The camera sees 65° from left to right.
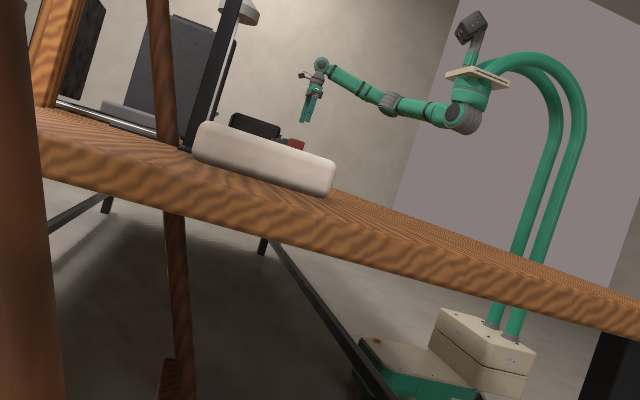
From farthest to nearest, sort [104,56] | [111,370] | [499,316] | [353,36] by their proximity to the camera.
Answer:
[353,36], [104,56], [499,316], [111,370]

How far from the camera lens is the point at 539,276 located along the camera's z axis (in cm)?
73.6

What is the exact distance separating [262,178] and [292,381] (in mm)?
1354

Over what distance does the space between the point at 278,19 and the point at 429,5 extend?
1974mm

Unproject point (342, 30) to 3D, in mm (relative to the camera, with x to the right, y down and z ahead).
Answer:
(278, -2096, 6225)

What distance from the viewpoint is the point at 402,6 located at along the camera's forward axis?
20.890ft

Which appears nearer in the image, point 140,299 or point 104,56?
point 140,299

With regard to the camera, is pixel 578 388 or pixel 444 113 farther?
pixel 578 388

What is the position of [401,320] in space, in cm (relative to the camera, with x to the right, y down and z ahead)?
(60.6, 89.6, 374.2)

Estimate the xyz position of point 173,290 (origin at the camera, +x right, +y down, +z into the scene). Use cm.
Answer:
(-42.2, 26.0, 144.9)

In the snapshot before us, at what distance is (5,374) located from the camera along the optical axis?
0.157 meters

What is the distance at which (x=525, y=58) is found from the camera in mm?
1983

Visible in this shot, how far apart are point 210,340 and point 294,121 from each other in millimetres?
4308

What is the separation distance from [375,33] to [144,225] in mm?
3802

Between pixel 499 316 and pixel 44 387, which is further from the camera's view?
pixel 499 316

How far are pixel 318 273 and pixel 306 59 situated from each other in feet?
9.473

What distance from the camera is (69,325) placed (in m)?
1.928

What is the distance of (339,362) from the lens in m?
2.453

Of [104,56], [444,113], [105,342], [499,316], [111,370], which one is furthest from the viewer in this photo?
[104,56]

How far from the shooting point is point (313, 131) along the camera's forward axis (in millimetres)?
6289

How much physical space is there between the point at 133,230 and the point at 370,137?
3474 mm

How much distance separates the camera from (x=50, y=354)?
0.175 meters

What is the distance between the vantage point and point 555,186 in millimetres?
2115
